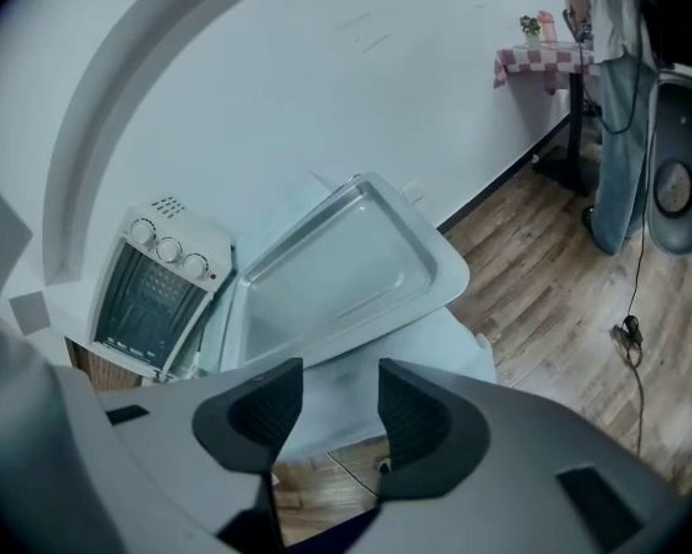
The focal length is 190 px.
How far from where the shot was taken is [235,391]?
0.053 m

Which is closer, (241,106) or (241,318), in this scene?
(241,318)

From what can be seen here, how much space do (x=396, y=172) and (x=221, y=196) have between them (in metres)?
0.630

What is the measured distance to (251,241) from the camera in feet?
1.535

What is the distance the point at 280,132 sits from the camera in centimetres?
46.0

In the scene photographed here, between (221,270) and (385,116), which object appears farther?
(385,116)

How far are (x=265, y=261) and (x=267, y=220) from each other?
0.227 metres

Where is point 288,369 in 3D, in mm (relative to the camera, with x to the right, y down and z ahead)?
(-26, 43, 80)

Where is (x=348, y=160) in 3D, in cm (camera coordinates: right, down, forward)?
(0.9, -39.4, 57.3)

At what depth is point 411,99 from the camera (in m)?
0.494

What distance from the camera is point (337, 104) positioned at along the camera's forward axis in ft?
1.514

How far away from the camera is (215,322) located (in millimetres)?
354

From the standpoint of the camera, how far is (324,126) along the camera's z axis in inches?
19.29

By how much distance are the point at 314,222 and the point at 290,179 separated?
1.205 ft

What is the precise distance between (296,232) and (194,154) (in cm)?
48.4

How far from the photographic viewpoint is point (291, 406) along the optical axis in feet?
0.262

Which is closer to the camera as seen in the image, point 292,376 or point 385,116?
point 292,376

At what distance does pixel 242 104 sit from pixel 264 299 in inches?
22.43

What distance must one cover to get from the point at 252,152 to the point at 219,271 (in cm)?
37.9

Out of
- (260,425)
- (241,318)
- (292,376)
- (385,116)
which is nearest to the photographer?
(260,425)

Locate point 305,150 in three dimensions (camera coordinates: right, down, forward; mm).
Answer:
(-129, -396, 513)

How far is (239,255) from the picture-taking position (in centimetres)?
46.9

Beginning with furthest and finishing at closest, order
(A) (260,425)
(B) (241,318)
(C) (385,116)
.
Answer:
(C) (385,116), (B) (241,318), (A) (260,425)
